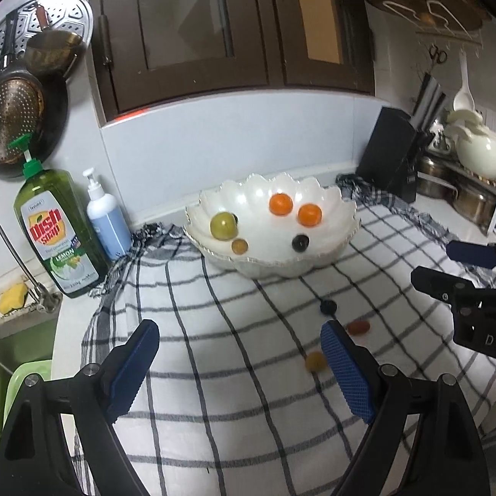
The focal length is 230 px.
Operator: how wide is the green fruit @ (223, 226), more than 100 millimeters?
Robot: Nope
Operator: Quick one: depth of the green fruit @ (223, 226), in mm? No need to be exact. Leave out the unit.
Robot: 390
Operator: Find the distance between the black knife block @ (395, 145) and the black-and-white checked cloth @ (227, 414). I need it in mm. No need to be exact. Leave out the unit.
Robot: 586
